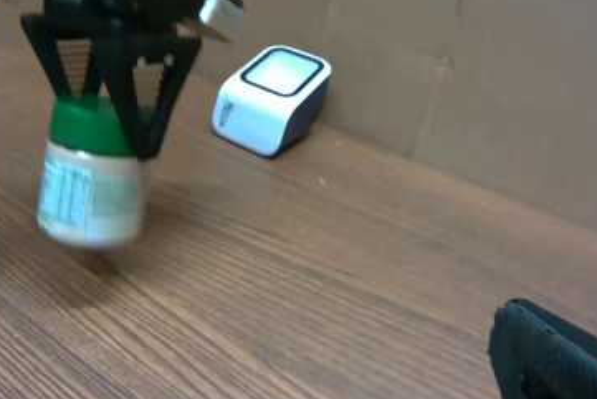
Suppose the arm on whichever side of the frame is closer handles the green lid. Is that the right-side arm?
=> no
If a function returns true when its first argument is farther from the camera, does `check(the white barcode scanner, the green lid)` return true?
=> yes
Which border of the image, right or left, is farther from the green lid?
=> right
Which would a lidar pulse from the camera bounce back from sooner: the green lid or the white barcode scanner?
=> the green lid
